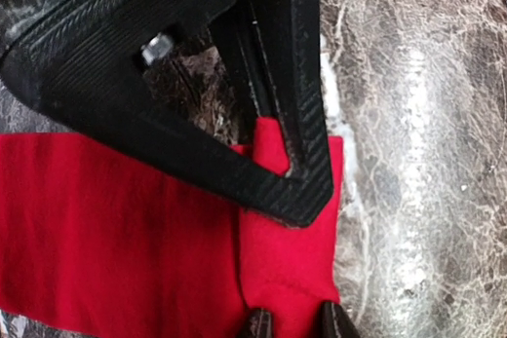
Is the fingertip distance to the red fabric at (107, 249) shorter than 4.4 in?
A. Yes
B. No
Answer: A
